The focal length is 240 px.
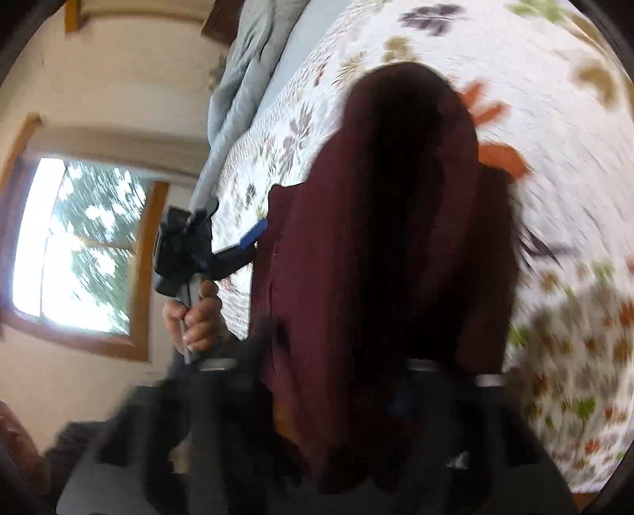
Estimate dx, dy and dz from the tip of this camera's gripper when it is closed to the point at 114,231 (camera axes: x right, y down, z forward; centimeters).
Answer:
(-169.9, -27.5, 137.0)

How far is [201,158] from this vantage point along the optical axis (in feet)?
5.493

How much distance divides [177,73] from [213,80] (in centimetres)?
43.9

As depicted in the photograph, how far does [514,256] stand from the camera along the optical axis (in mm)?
121

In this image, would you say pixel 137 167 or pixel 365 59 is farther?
pixel 137 167

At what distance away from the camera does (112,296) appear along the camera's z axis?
1.461 meters

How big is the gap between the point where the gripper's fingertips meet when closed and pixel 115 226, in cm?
220.4

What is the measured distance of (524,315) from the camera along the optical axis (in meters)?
0.111

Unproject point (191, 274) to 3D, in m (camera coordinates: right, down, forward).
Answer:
(-0.159, 0.017, 0.279)

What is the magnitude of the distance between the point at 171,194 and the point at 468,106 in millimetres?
2046

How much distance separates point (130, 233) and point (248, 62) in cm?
159.0

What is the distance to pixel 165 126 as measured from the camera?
1.524 m

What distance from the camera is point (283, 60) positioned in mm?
795

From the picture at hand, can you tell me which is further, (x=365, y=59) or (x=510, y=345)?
(x=365, y=59)

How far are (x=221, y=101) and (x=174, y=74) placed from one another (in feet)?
4.532

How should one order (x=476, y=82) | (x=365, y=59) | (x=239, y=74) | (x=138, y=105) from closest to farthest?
(x=476, y=82)
(x=365, y=59)
(x=239, y=74)
(x=138, y=105)

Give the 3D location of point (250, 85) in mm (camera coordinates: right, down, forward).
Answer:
(-299, -776, 846)

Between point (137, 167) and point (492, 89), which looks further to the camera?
point (137, 167)

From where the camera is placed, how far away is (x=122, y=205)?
1520 millimetres

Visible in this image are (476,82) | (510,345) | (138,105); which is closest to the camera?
(510,345)

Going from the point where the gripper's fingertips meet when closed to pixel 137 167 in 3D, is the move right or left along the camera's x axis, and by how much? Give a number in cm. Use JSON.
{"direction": "left", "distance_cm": 140.9}

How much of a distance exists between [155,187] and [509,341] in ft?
7.111

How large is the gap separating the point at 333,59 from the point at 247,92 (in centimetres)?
65.0

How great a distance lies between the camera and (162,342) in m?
1.596

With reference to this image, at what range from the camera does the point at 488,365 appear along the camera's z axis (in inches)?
4.60

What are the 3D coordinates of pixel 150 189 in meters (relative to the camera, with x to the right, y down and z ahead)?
(-1.366, -0.583, 1.588)
